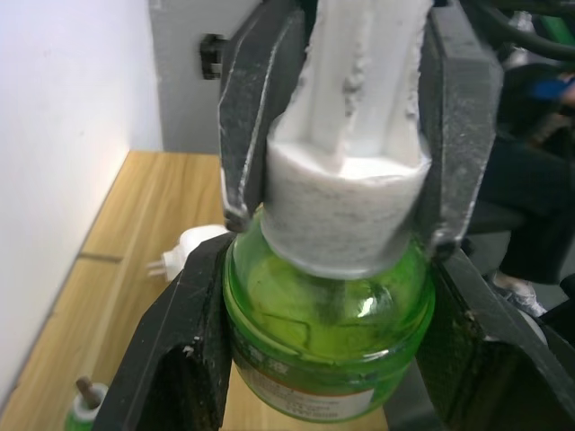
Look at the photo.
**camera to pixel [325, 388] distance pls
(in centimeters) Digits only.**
6.2

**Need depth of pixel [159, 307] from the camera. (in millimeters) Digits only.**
64

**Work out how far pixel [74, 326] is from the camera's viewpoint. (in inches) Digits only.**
11.7

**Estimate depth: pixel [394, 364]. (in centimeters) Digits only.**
6.3

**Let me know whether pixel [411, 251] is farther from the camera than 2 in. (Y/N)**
Y.

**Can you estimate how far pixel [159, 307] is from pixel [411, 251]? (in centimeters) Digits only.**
4.8

